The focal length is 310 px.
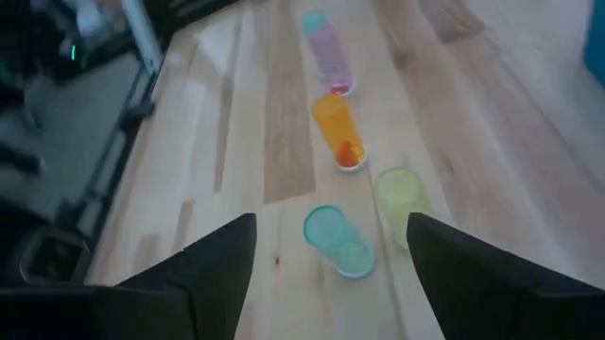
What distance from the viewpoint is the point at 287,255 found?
0.719 feet

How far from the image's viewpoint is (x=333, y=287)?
0.640 feet

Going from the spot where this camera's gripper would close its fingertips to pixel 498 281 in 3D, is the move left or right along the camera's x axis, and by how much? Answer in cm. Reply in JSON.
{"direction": "right", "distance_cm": 3.0}

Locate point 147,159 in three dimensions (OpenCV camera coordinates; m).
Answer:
(-0.180, -0.015, 0.353)

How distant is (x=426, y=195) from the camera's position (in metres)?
0.205

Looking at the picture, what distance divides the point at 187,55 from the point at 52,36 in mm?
311

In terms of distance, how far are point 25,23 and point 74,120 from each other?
0.213 metres

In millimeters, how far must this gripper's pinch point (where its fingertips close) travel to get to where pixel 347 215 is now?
112

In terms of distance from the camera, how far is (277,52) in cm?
37.5

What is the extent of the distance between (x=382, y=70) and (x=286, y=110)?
0.324 ft

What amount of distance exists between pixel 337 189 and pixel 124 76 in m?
0.471

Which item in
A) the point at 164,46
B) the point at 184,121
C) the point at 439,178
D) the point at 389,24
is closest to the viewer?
the point at 439,178

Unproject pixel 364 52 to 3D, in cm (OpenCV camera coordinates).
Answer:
(6.1, -12.1, 31.1)

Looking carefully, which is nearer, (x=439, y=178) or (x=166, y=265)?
(x=166, y=265)

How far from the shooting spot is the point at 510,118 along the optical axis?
0.212 meters

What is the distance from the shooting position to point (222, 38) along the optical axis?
17.91 inches

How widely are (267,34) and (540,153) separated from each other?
13.42 inches

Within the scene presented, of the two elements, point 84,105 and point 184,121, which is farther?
point 84,105

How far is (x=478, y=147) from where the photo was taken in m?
0.209

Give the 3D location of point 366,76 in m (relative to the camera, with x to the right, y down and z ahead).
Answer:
(0.059, -0.090, 0.290)

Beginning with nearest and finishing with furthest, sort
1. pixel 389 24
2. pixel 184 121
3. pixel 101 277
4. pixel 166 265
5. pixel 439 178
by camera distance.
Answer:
pixel 166 265
pixel 439 178
pixel 101 277
pixel 389 24
pixel 184 121

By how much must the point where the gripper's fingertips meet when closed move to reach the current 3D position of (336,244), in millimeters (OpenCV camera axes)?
(5, 16, 37)

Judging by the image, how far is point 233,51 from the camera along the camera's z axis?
0.420m

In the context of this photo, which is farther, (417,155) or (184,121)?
(184,121)

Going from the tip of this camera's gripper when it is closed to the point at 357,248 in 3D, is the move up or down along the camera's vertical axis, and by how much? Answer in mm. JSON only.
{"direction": "down", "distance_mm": 22}

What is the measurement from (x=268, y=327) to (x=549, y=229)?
174 millimetres

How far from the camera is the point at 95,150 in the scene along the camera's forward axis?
409 millimetres
